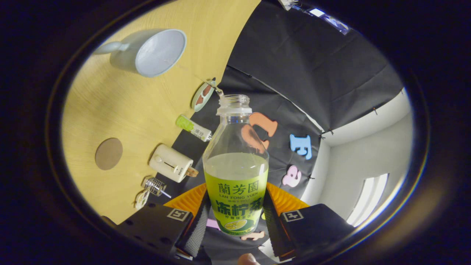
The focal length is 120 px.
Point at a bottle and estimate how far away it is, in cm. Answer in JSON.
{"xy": [236, 155], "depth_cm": 9.1}
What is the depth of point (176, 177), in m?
0.385
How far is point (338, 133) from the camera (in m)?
1.271
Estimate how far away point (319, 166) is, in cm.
128.8
